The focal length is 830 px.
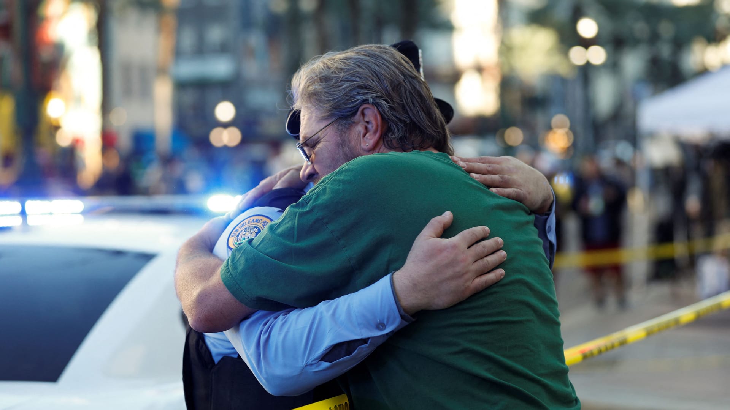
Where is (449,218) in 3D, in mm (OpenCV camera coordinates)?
(181, 30, 1760)

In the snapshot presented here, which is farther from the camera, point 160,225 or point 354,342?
point 160,225

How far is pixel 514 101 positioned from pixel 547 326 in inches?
2345

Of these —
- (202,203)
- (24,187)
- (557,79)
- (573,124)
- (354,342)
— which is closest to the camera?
(354,342)

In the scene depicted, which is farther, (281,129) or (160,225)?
(281,129)

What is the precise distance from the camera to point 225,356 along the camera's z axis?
2.08 meters

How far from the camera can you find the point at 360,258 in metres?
1.75

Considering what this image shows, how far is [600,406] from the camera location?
18.1ft

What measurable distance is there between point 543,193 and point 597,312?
8.98 meters

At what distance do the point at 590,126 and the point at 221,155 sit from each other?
1733cm

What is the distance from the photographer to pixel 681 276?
12727mm

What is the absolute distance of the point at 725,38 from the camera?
27.1 meters

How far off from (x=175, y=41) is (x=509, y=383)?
179 ft

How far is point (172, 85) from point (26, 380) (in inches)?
1999

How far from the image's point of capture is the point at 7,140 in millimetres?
21906

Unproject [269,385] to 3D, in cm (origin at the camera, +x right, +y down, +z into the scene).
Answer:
(-21, 40, 182)

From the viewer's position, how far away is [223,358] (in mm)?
2078

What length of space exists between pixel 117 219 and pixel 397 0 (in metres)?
22.4

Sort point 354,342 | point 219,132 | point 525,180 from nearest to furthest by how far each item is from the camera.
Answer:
point 354,342
point 525,180
point 219,132

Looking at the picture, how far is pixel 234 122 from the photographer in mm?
46469

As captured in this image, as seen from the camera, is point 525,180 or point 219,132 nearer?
point 525,180

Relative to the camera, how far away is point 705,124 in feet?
33.1

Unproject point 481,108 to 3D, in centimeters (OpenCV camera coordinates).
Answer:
(920, -765, 6506)
